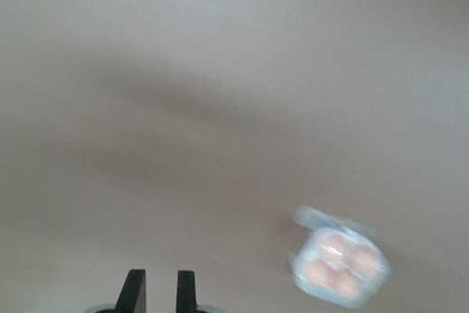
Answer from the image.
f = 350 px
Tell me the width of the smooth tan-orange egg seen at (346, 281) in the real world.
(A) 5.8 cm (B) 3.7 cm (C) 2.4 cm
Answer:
B
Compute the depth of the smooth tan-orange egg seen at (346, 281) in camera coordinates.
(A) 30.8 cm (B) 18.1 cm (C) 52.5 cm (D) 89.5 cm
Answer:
C
